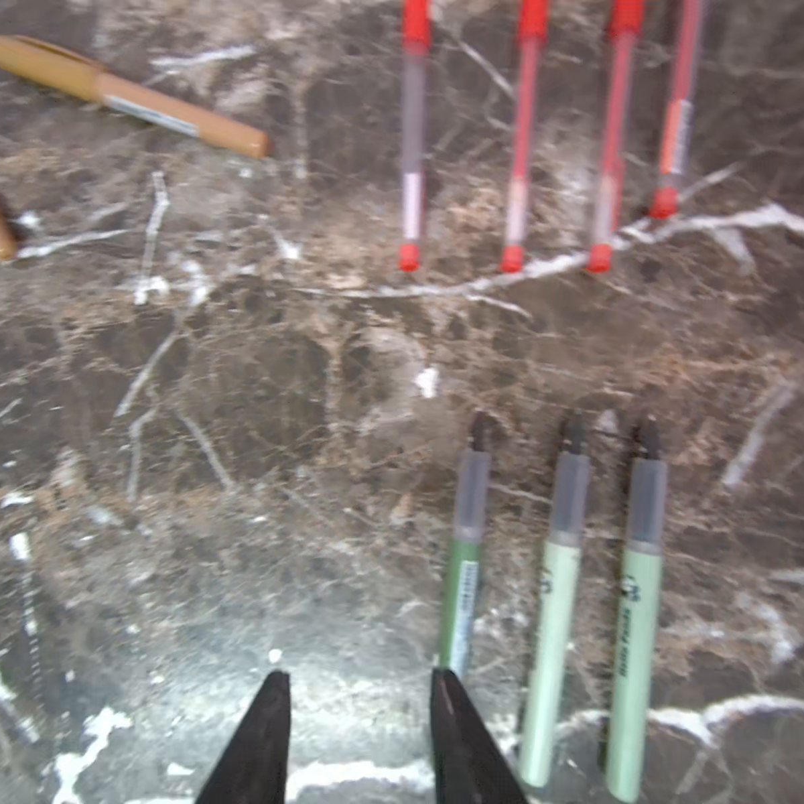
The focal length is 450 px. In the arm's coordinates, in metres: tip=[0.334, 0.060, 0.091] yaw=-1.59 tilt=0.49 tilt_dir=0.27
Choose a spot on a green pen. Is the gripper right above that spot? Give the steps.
Green pen: at (644, 554)
Where the gripper would land: (384, 540)
Error right in the picture ≈ 0.091 m
Error up in the picture ≈ 0.002 m
Picture right, in the arm's axes = (cos(yaw), sin(yaw)) = (cos(-1.59), sin(-1.59)) = (-0.019, -1.000)
Picture up, in the arm's axes = (-sin(yaw), cos(yaw)) = (1.000, -0.019)
Move = error right × picture right + error up × picture up = 0.091 × (-0.019, -1.000) + 0.002 × (1.000, -0.019) = (0.000, -0.091) m
Goal = tip + move = (0.334, 0.060) + (0.000, -0.091) = (0.334, -0.031) m
Distance to move = √(0.000² + (-0.091)²) = 0.091 m
Lined up (within 0.02 m)? 0.091 ≥ 0.02, so no
